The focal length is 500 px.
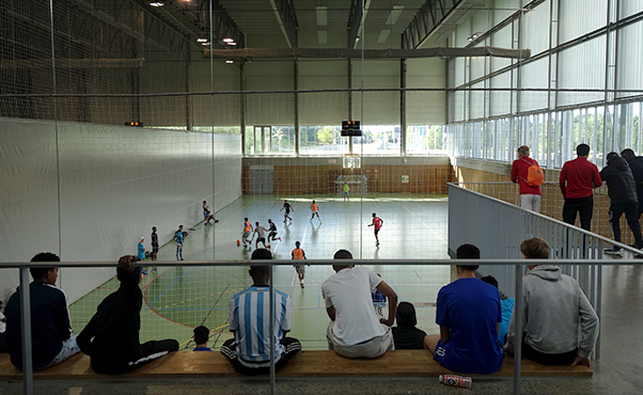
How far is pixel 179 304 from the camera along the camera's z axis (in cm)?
1158

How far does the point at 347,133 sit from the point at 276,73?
22.2 metres

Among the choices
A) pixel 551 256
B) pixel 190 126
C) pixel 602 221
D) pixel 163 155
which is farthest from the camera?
pixel 190 126

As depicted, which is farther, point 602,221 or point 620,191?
point 602,221

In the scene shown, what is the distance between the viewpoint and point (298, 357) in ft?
12.0

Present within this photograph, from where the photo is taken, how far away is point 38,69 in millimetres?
10155

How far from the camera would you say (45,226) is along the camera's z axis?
10.2m

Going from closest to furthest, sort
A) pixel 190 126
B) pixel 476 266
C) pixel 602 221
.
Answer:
1. pixel 476 266
2. pixel 602 221
3. pixel 190 126

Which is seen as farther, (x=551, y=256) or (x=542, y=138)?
(x=542, y=138)

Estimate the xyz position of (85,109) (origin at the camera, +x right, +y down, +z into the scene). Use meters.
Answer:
(-5.97, -2.23, 12.68)

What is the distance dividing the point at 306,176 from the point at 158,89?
12.4 meters

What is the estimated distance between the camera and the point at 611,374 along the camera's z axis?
3594 millimetres

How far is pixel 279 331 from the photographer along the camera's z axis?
344 centimetres

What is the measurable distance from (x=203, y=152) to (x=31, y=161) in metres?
13.0

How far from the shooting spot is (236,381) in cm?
345

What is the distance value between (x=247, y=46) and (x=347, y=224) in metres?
11.6

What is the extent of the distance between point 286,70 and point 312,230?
14848 millimetres

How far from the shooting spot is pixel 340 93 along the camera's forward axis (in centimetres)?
3074

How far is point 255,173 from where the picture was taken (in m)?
28.7

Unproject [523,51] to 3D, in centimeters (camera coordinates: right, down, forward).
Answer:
(798, -575, 1971)

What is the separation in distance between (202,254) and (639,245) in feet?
39.8

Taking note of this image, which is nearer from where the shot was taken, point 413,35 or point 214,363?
point 214,363

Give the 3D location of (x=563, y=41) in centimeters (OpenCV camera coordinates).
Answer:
(852, -551, 1760)
